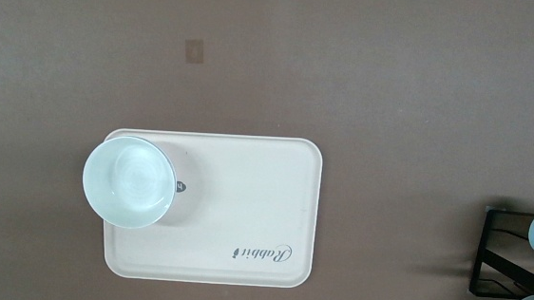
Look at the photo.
Width-wise, the bowl comes in at 4.7 inches.
A string stretched from the tray near (x=239, y=215) to the bowl near (x=131, y=180) would measure 6.3 inches.
Measured from the camera, the bowl is 20.1 inches away.
